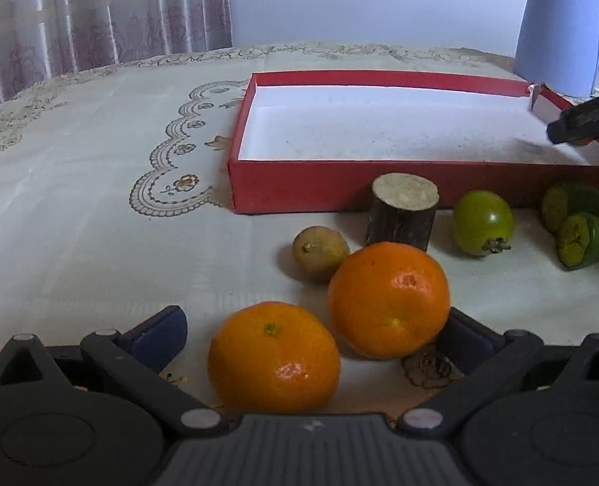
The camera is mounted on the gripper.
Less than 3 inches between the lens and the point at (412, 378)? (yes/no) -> no
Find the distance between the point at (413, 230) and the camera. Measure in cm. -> 17.1 centimeters
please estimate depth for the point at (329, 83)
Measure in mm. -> 342 millimeters
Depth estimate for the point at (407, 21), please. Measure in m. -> 0.999 meters
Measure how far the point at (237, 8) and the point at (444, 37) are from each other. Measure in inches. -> 27.9 inches
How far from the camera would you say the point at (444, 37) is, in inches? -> 39.3 inches
